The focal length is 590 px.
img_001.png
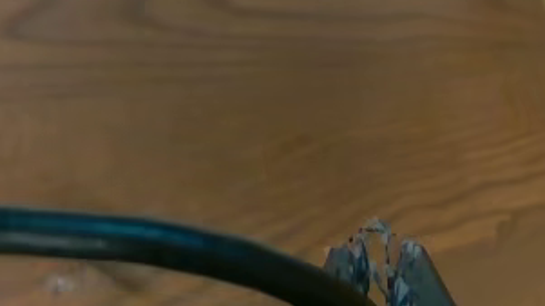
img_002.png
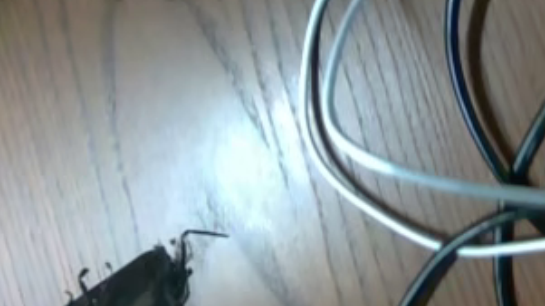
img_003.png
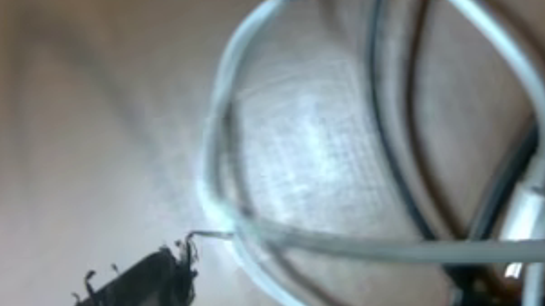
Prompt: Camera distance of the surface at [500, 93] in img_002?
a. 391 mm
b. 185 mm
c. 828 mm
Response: b

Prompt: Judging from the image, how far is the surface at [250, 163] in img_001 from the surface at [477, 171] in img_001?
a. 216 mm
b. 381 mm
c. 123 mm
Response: a

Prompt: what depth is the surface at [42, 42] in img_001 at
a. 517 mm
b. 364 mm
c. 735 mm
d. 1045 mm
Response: a

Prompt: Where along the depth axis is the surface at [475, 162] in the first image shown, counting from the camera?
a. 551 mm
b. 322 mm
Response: a

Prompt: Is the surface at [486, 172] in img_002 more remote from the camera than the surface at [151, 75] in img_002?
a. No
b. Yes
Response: a

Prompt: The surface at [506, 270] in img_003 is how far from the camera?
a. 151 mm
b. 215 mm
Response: a

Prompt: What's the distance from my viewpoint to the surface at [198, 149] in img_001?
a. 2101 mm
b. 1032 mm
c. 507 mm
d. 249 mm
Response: c

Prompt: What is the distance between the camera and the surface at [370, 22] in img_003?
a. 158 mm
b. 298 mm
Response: a

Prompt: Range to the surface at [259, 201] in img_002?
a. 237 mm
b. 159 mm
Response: a

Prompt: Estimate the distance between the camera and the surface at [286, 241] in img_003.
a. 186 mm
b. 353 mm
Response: a

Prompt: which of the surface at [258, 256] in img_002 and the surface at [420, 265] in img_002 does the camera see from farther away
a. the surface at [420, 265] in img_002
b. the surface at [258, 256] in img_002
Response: b

